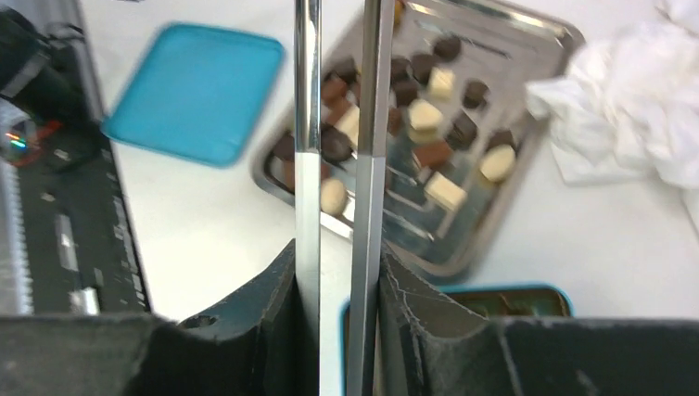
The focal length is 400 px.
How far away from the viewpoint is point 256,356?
58mm

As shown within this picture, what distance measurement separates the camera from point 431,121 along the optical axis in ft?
1.397

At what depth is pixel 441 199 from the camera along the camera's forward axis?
404mm

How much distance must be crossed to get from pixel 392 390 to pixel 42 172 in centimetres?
54.8

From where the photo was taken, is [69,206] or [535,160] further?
[69,206]

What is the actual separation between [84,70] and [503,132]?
20.94 inches

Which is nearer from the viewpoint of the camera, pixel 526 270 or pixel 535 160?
pixel 526 270

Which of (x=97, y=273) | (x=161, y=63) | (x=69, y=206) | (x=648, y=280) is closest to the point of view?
(x=648, y=280)

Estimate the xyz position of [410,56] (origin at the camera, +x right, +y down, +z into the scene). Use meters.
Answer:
(0.073, -0.170, 0.481)

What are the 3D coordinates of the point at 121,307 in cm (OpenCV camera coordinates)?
(-23.3, 11.2, 40.2)

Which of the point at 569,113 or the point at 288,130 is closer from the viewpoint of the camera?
the point at 569,113

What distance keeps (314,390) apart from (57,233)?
1.519 ft

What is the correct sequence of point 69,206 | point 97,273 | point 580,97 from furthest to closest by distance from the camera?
point 69,206
point 97,273
point 580,97

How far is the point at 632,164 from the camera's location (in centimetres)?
38.4

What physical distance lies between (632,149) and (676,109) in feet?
0.153

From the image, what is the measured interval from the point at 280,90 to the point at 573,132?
32.1 centimetres

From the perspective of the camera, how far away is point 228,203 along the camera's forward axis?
1.427 feet

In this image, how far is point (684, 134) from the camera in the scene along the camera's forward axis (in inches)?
13.78

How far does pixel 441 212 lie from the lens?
0.406 metres

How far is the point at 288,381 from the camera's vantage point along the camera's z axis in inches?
3.55

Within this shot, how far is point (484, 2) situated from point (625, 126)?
0.226m

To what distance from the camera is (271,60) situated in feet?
1.637

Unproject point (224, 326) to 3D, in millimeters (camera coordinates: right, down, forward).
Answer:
(-21, 22, 68)
